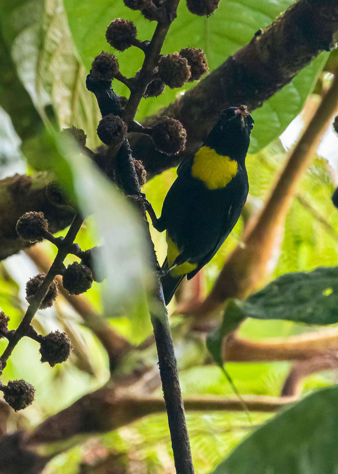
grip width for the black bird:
5.9 cm
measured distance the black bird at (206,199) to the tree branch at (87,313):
16.3 cm
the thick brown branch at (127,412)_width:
2.6 cm
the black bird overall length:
17.0 cm
